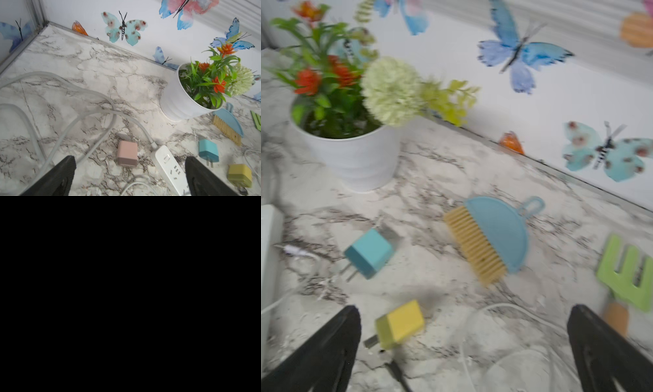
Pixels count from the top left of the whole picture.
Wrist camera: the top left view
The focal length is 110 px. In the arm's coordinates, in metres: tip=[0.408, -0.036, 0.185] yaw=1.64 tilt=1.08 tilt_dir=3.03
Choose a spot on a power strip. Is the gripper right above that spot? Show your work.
Power strip: at (169, 166)
Spot straight below the gripper: (102, 170)
Gap right in the image ≈ 0.142 m
Gap up in the image ≈ 0.005 m
Image right, in the arm's axes = (cos(yaw), sin(yaw)) = (cos(1.64), sin(1.64)) = (-0.069, 0.998)
Image up, in the arm's axes = (-sin(yaw), cos(yaw)) = (-0.998, -0.069)
Move = gap right × image right + gap up × image up = 0.142 × (-0.069, 0.998) + 0.005 × (-0.998, -0.069) = (-0.015, 0.141) m
Goal = tip + move = (0.408, -0.036) + (-0.015, 0.141) = (0.393, 0.105) m
Distance to move = √((-0.015)² + 0.141²) = 0.142 m
Lined up (within 0.02 m)? 0.142 ≥ 0.02, so no
